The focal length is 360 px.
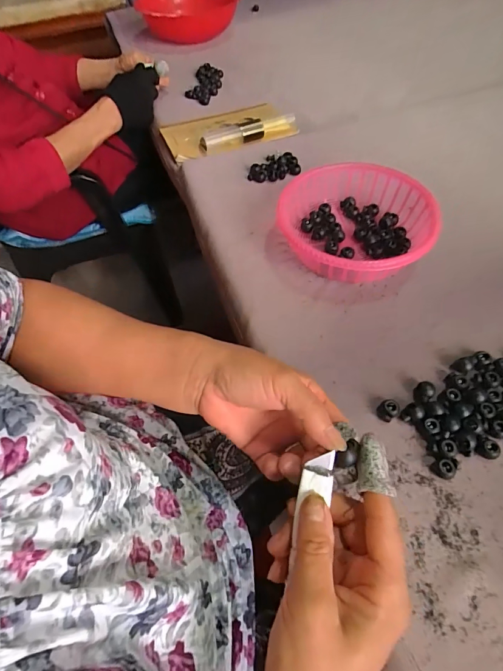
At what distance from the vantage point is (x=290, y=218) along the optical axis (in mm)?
440

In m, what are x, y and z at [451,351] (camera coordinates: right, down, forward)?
(0.193, 0.015, 0.347)

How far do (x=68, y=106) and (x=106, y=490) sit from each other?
786 millimetres

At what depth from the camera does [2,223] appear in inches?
29.29

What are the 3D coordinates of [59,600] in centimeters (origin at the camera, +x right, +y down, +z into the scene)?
(-8.0, 11.1, 15.0)

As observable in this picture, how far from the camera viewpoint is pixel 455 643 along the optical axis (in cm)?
23.1

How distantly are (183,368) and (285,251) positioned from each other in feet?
0.734

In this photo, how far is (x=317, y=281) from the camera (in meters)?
0.403

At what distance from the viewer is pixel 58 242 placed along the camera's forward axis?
2.601 feet

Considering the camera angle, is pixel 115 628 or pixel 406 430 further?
pixel 406 430

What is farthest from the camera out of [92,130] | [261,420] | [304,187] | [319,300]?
[92,130]

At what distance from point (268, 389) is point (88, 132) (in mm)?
631

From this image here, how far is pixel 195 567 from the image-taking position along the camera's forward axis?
10.15 inches

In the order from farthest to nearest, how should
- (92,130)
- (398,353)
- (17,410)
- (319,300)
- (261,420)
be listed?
(92,130) > (319,300) > (398,353) > (261,420) > (17,410)

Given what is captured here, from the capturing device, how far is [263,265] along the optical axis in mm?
422

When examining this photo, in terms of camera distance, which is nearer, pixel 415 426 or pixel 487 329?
pixel 415 426

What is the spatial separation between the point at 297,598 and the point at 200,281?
2.935 ft

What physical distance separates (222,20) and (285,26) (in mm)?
279

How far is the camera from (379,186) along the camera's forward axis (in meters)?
0.443

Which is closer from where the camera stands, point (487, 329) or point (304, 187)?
point (487, 329)

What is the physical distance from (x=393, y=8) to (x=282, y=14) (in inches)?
12.31

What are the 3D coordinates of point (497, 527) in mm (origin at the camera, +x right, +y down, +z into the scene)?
(180, 141, 264)

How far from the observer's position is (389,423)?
1.019 ft
